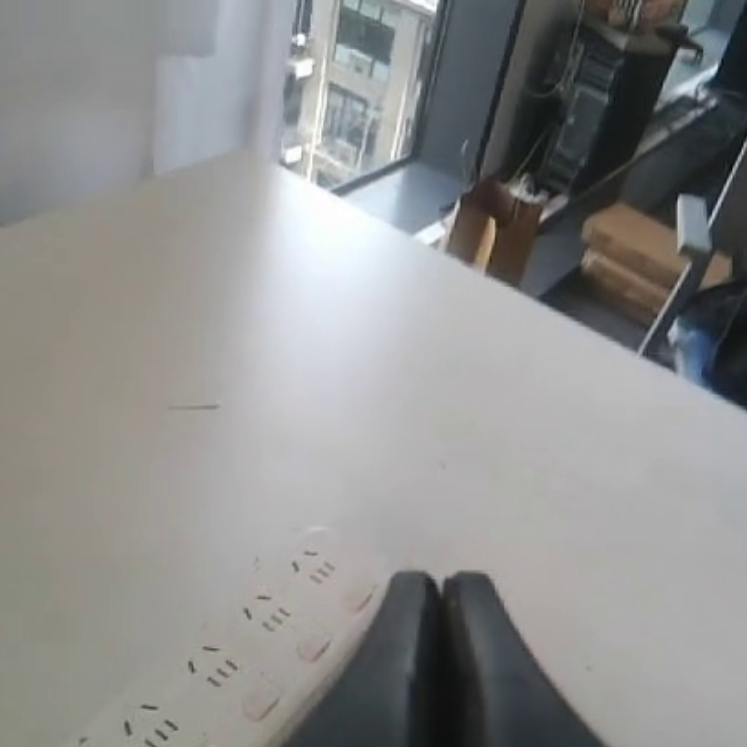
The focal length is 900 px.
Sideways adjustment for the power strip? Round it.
12 centimetres to the left

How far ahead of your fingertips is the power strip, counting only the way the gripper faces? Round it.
23 centimetres

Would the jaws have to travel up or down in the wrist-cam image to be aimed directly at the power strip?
down

